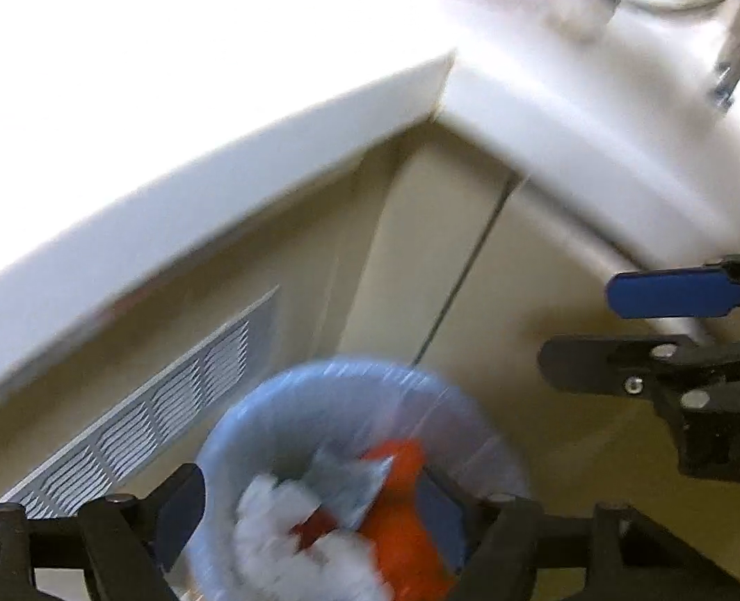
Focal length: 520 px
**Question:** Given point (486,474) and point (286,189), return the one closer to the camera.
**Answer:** Point (286,189)

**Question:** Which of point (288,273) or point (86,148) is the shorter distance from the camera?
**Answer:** Point (86,148)

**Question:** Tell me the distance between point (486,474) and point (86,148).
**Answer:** 34.9 centimeters

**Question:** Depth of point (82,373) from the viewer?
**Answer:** 19.2 centimeters

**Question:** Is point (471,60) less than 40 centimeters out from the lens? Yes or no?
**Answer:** Yes

